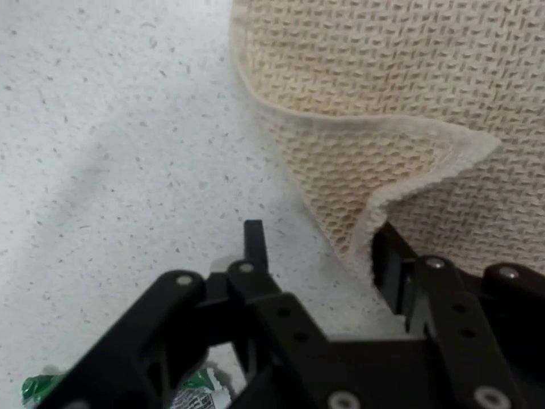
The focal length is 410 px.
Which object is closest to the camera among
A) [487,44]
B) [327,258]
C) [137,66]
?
[487,44]

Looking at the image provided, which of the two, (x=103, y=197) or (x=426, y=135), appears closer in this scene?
(x=426, y=135)

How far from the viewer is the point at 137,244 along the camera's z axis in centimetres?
21.8

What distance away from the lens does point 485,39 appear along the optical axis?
0.157 m

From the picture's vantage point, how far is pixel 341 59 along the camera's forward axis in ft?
0.541

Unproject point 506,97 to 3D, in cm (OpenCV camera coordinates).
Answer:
(8.8, -4.1, 16.4)

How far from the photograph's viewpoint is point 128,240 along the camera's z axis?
8.58 inches

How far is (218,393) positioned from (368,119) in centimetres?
17.6

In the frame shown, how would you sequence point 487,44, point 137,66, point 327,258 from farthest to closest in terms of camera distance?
point 327,258, point 137,66, point 487,44

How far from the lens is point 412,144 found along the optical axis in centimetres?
17.2

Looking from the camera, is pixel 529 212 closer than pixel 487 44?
No

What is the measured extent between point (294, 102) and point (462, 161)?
0.071 m

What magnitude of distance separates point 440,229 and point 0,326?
271 mm

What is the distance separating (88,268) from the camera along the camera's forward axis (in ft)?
0.754

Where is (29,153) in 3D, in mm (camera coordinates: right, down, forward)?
(-125, -26, 204)

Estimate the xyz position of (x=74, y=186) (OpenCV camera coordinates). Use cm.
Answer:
(-10.3, -0.9, 20.9)

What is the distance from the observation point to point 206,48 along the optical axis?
0.171 metres

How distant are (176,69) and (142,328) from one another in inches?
4.73

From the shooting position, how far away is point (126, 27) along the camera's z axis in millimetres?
172

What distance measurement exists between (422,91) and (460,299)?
3.69 inches

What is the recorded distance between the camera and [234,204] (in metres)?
0.200

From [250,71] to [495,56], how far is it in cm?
9.2
